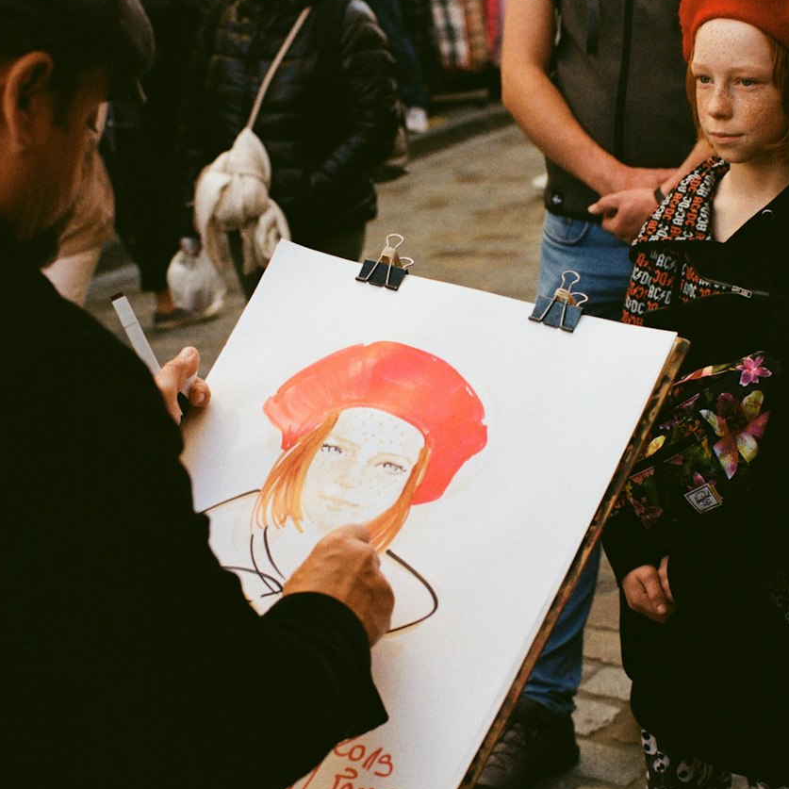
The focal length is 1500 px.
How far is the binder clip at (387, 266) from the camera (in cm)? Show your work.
Edges: (401, 235), (370, 285)
Physical span ≈ 7.5 cm
Span in pixels = sqrt((401 - 370)^2 + (285 - 235)^2) = 59 px
Depth = focal length * physical span / span in pixels = 1500 * 7.5 / 59 = 190.7 cm
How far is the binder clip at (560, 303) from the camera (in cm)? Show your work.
Edges: (575, 271), (550, 326)
Physical span ≈ 7.3 cm
Span in pixels = sqrt((575 - 550)^2 + (326 - 271)^2) = 60 px
Depth = focal length * physical span / span in pixels = 1500 * 7.3 / 60 = 182.5 cm
